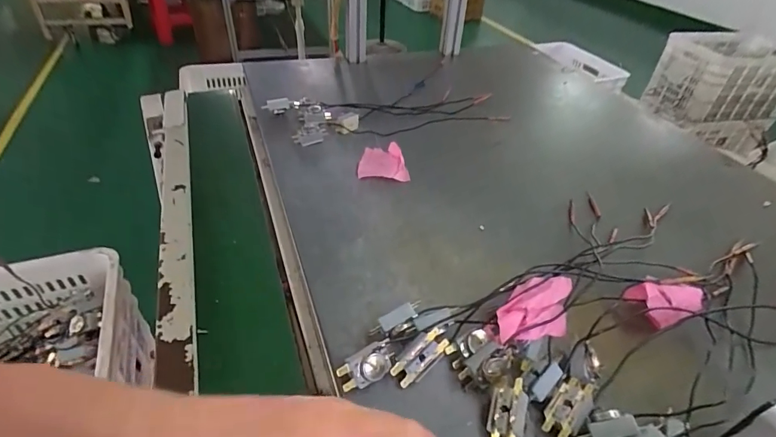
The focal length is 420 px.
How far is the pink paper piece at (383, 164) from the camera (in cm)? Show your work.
Edges: (357, 173), (409, 173)
Physical size ~ 8.4 cm
Size in pixels = 409 - 357 = 52 px
Distance from the camera = focal length * physical size / size in pixels = 420 * 8.4 / 52 = 67.8 cm
